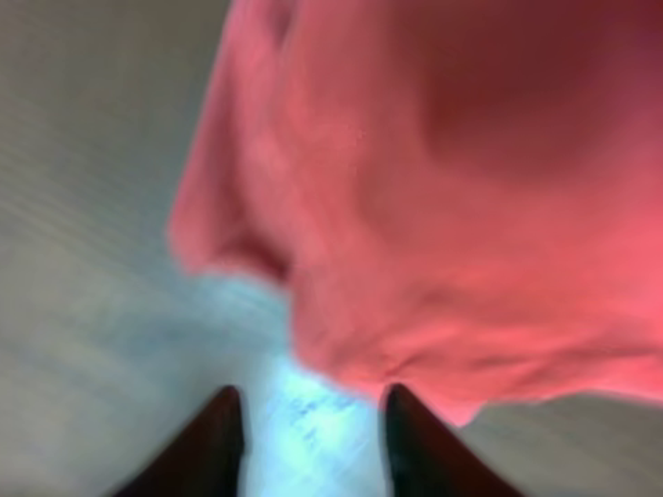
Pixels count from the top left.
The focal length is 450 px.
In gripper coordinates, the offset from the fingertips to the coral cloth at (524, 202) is 70 mm to the right, 21 mm up and 69 mm forward.
